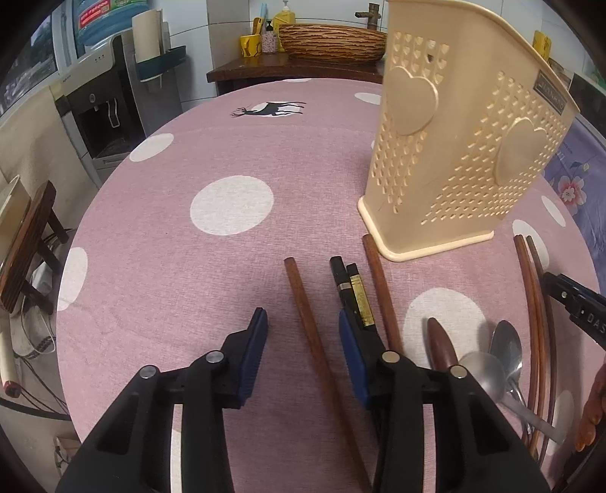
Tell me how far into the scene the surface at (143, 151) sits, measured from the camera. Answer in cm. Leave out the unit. 24.0
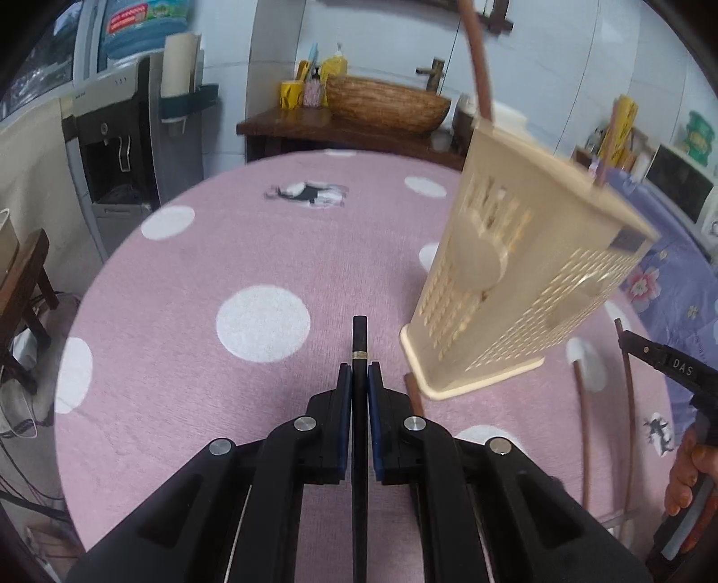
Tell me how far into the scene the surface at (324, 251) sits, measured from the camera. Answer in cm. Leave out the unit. 25.6
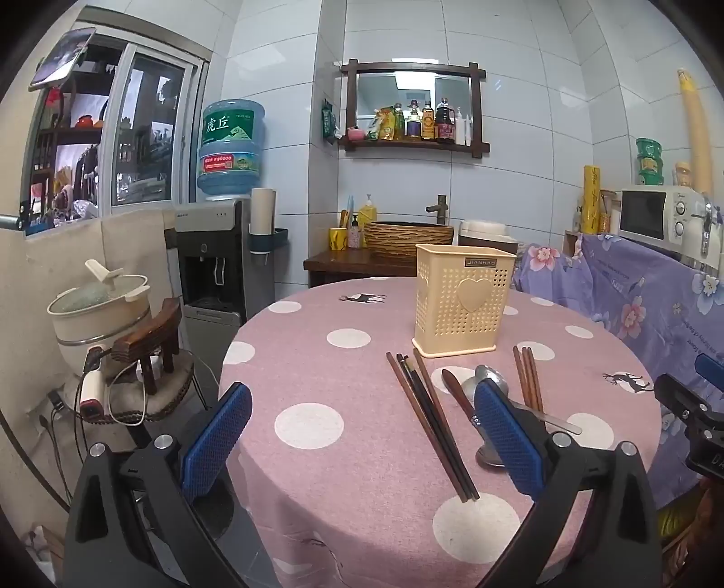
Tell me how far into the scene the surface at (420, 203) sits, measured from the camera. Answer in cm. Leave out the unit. 135.0
